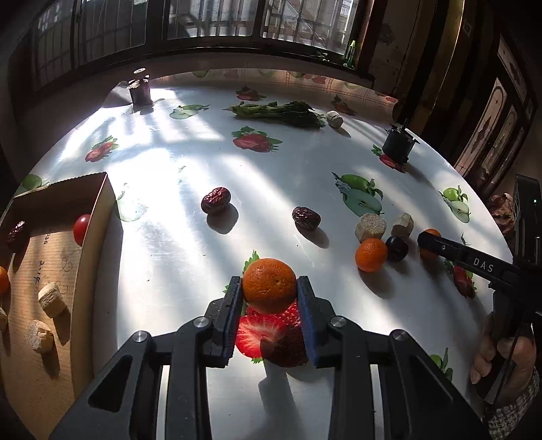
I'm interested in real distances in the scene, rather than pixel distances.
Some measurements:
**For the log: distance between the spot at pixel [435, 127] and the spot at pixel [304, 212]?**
1398 mm.

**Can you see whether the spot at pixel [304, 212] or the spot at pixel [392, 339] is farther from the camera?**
The spot at pixel [304, 212].

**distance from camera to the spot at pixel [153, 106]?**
376 mm.

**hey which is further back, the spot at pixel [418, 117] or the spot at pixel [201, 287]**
The spot at pixel [418, 117].

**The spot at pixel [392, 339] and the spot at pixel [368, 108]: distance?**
661 mm.

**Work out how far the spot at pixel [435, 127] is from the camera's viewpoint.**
900 mm.

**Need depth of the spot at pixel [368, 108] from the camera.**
513 mm.

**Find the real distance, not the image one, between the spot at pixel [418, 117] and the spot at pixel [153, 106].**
1403 mm.

